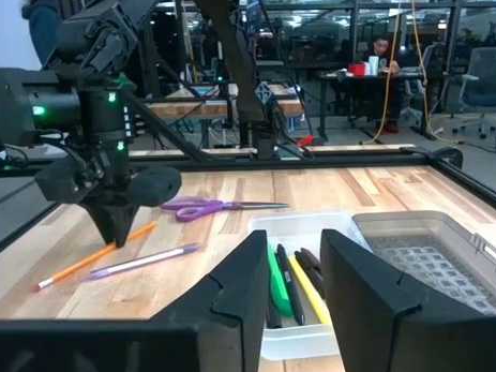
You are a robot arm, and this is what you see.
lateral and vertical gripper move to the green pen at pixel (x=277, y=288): left by 4 mm, then down by 162 mm
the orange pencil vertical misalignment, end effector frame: down by 187 mm
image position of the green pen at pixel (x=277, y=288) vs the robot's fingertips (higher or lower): lower
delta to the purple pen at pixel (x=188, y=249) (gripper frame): left by 123 mm, then down by 183 mm, then forward by 318 mm
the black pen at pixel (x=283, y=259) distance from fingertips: 305 mm
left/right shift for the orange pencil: left by 265 mm
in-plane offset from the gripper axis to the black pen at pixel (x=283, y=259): right by 3 mm, then down by 163 mm
